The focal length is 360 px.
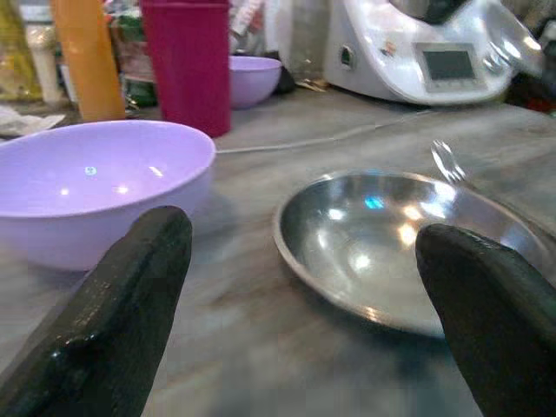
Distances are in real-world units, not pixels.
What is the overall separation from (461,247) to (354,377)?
4.24 inches

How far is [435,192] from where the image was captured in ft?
0.852

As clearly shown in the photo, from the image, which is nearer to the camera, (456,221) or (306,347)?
(306,347)

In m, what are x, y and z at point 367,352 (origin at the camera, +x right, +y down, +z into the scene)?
(0.043, 0.071, 0.174)

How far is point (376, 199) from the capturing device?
0.876 feet

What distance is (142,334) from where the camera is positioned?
0.067 m

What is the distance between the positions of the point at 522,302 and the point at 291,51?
708 millimetres

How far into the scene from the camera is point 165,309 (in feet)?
0.263

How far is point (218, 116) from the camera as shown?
0.424 metres

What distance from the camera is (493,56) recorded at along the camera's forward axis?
591mm

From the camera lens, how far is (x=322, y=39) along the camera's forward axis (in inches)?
27.18

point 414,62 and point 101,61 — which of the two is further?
point 414,62

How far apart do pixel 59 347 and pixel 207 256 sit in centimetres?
18.0

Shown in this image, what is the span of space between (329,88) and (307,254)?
21.39 inches

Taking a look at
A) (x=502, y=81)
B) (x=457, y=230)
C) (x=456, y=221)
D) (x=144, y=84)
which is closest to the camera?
(x=457, y=230)

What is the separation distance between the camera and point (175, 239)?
0.086 metres

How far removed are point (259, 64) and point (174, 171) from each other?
397 mm

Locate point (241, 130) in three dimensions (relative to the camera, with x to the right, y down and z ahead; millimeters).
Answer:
(-52, -100, 458)

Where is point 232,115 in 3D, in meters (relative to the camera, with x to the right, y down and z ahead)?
(-0.072, -0.136, 0.514)

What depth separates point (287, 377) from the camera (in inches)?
6.38

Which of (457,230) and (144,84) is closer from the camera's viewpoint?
(457,230)

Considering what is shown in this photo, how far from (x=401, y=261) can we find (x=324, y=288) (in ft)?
0.257

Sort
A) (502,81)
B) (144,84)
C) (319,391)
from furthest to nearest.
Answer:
(502,81)
(144,84)
(319,391)
